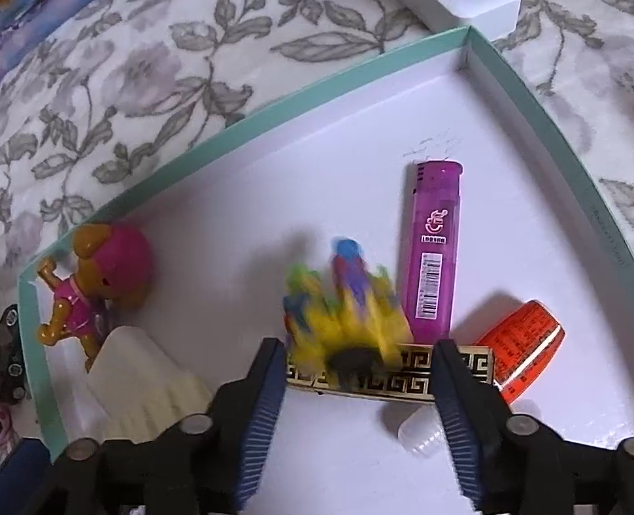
Which is further into the scene, the red lighter at column 524, row 358 or the toy dog at column 99, row 293? Reply in plain English. The toy dog is deeper.
which one is more distant the point at column 280, row 21 or the teal-rimmed white tray at column 537, row 123
Reply in plain English. Farther: the point at column 280, row 21
What's the 3D distance the gold-patterned lighter at column 395, row 379 to the purple lighter at column 433, row 253 (mm)? Reply in plain English. Straight line: 55 mm.
How much farther into the scene does the point at column 261, row 6 lie than the purple lighter at column 433, row 253 (mm)? Reply in plain English. 75 mm.
What's the depth of the gold-patterned lighter at column 395, row 379 in this frame (mm)? Reply in plain English. Estimated at 128 mm.
Estimate the camera's range to the point at column 21, row 199. (in mm) Reply in plain English. It's 257 mm away.
